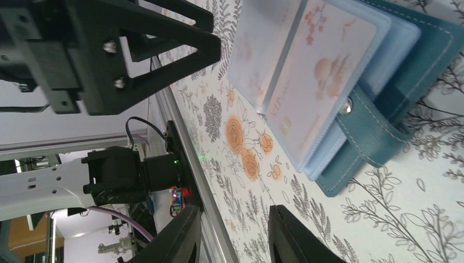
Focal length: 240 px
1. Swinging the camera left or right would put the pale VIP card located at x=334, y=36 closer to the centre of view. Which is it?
right
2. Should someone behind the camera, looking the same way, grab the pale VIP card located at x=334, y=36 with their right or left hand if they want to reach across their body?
left
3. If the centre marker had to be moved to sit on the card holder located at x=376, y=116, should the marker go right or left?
right
